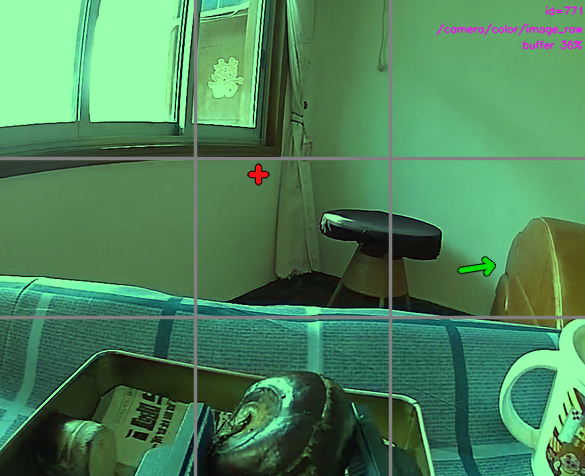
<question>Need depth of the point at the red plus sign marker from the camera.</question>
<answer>roughly 2.17m</answer>
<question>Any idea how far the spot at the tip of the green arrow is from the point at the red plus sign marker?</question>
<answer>roughly 1.40m</answer>
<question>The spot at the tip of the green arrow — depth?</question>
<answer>roughly 2.17m</answer>
